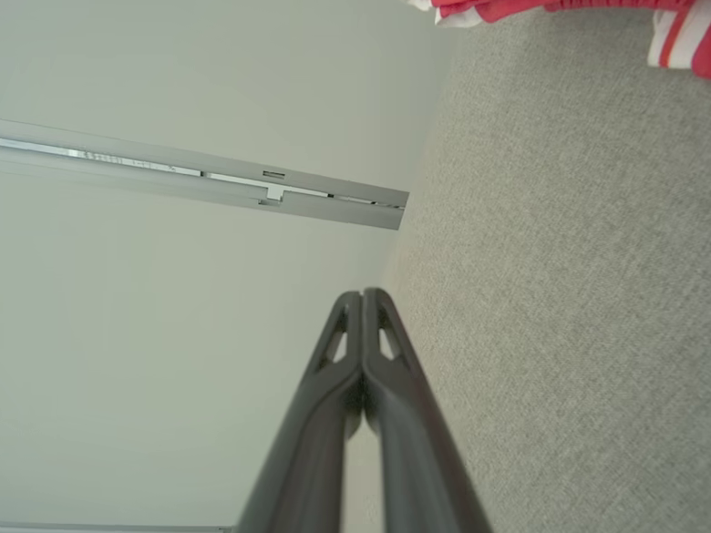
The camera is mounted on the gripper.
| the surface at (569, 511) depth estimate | 17.5 centimeters |
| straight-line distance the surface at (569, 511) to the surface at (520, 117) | 18.9 centimeters |
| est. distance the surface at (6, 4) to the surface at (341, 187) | 52.0 centimeters |
